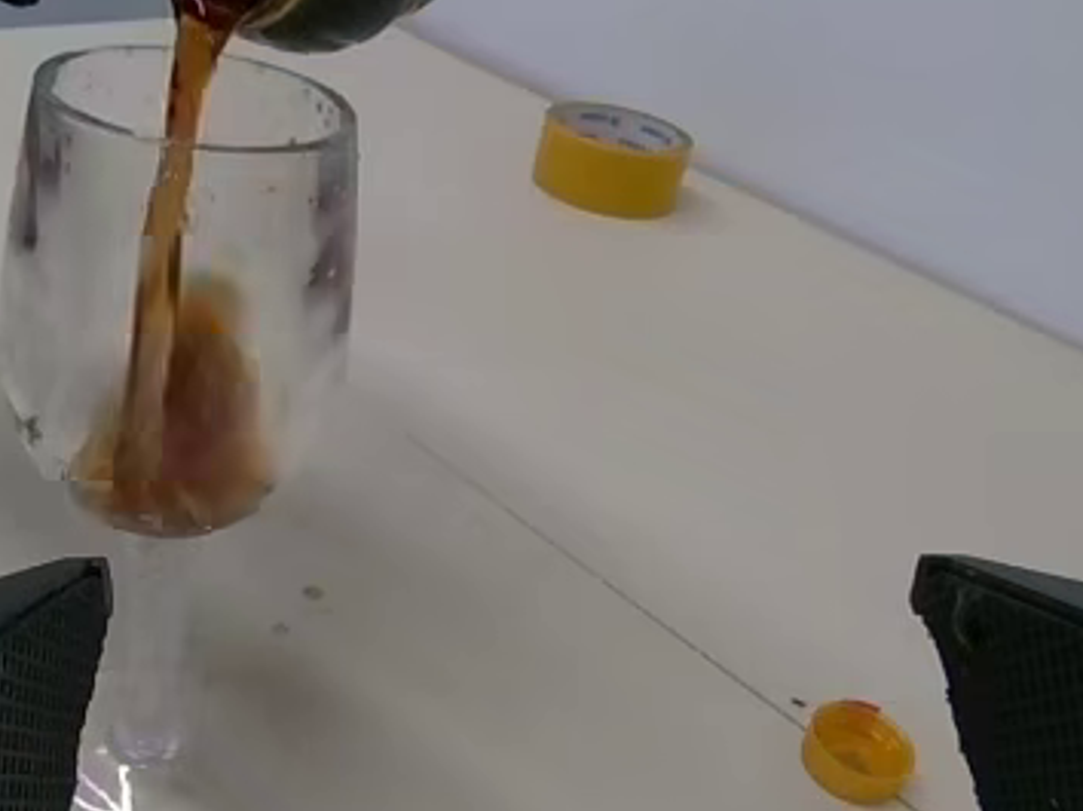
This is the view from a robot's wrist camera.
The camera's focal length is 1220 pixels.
Is a rightward move in the image the correct choice for getting from the yellow cap at 858,754 to the yellow tape roll? No
Which side of the yellow tape roll, left or right from the camera's view, is farther from the yellow cap at 858,754 for a hand to reach in? Left
Which would less easily pass through a narrow gap, the yellow tape roll or the yellow cap at 858,754? The yellow tape roll
